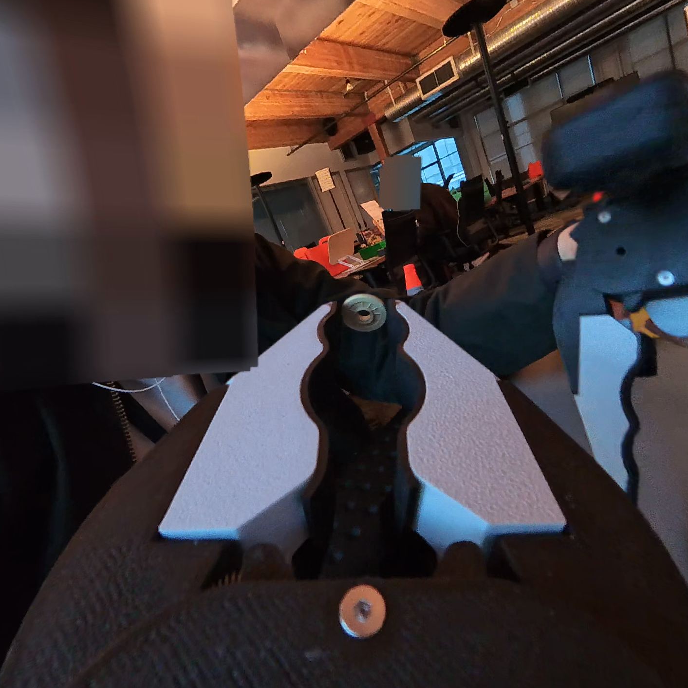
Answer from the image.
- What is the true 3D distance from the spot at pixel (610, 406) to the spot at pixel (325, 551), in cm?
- 20.7cm
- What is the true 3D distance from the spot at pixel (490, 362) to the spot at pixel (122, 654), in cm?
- 40.1cm
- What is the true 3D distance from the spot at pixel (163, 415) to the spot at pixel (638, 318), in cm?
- 47.9cm
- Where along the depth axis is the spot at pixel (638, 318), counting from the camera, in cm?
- 38.7cm
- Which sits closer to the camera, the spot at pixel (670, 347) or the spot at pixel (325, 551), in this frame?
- The spot at pixel (325, 551)
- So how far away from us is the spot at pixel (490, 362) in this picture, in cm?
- 40.5cm
